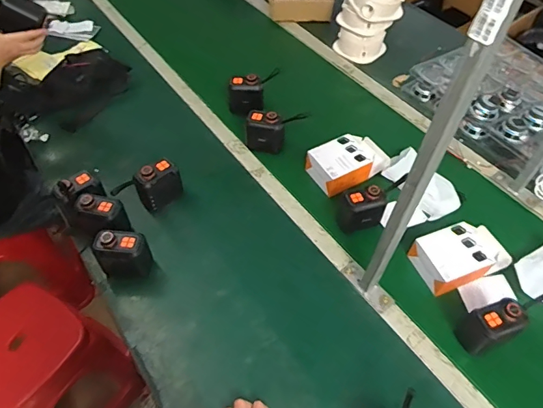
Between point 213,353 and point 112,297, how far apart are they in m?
0.232

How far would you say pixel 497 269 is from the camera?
2.701ft

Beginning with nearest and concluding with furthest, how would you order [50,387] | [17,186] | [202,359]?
1. [202,359]
2. [50,387]
3. [17,186]

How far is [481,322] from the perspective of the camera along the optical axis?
70.1 cm

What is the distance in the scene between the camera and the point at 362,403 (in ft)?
2.258

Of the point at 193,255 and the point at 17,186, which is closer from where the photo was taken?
the point at 193,255

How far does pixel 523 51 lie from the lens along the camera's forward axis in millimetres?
1231

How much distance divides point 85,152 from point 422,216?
2.721ft

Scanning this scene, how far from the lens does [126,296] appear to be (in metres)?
0.819

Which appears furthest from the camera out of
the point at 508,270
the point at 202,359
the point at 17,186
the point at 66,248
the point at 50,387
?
the point at 66,248

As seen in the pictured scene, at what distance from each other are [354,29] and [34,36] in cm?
83.6

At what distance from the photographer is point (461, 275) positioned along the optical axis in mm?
769

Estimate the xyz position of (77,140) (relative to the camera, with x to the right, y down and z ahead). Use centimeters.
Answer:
(-50.3, -16.5, 109.9)

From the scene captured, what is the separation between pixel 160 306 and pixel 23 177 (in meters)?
0.757

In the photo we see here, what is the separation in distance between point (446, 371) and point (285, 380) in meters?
0.273

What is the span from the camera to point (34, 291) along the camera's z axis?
3.742 ft

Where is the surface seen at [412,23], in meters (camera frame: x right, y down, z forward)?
(0.473, -0.606, 1.420)

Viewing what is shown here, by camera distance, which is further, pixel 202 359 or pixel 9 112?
pixel 9 112

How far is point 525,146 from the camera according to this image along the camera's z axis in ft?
3.260

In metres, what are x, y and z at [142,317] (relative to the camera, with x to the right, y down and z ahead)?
(-0.236, 0.207, 0.775)

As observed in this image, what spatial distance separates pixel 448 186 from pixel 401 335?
1.098 feet

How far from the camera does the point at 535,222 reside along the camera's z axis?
0.879 meters

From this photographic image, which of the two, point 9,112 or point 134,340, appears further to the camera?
point 9,112
